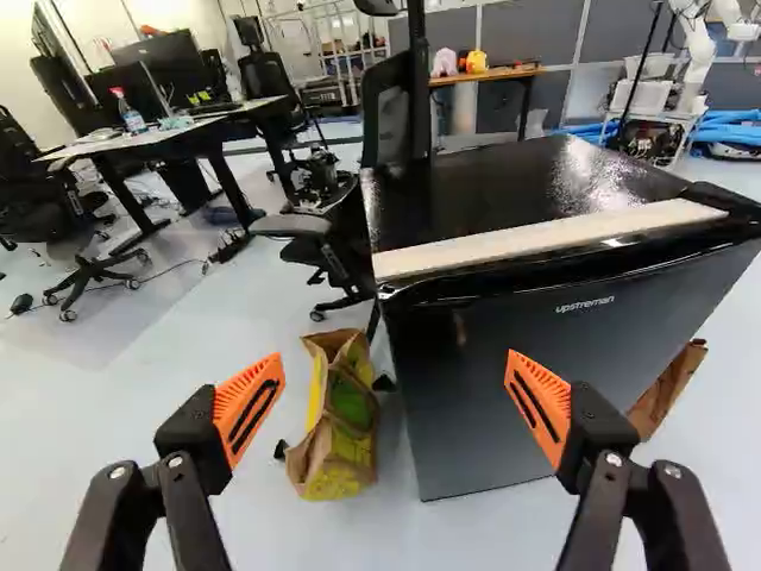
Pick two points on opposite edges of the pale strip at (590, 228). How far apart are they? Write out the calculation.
Actual size ≈ 41.0 cm
Opposite edges: (373, 268), (709, 207)
Size in the image = √((709 - 373)² + (268 - 207)²) = 341 px
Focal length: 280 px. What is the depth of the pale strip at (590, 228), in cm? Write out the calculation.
Depth = focal length × actual size / size in the image = 280 × 41.0 / 341 = 33.7 cm
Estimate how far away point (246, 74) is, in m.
2.030
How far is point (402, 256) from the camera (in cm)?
32.9
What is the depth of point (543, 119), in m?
2.685
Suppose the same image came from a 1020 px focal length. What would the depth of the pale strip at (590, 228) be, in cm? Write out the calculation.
Depth = focal length × actual size / size in the image = 1020 × 41.0 / 341 = 122.6 cm
